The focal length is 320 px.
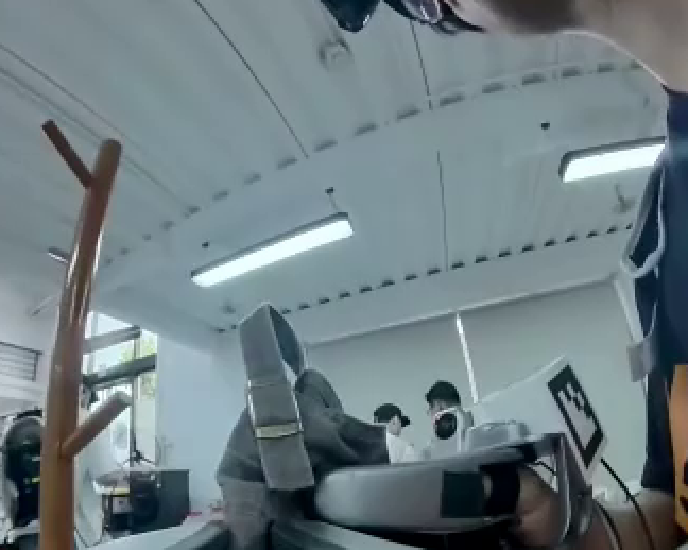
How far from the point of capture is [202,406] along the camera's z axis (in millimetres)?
3582

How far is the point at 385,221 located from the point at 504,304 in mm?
1811

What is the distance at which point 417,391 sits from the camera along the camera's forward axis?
3.383m

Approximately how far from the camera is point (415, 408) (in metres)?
3.310

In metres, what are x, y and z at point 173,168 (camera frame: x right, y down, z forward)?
(-0.985, -0.698, 1.794)

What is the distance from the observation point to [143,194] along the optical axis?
1.877 metres

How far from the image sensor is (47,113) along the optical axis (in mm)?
1196

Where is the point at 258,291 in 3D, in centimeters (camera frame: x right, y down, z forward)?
(-89.7, 16.1, 334.2)

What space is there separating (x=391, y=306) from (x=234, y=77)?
274.2 centimetres

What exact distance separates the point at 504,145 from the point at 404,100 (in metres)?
0.782

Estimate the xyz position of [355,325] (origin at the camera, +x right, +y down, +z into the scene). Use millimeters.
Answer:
(142, 565, 3670)

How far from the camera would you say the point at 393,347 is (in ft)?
11.873

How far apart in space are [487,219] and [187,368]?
388.0 centimetres

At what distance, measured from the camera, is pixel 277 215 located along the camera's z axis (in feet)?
7.817

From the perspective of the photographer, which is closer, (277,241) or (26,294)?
(277,241)

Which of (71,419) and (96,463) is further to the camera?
(96,463)

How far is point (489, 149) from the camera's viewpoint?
7.097ft

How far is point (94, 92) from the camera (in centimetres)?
124.0

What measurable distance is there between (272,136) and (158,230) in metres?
1.137

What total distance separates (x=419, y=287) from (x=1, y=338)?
6843mm

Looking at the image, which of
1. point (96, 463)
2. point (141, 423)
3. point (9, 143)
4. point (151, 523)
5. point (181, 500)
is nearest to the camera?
point (96, 463)

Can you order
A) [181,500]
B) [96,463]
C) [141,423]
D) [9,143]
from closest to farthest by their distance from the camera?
[96,463]
[9,143]
[181,500]
[141,423]

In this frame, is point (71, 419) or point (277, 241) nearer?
point (71, 419)
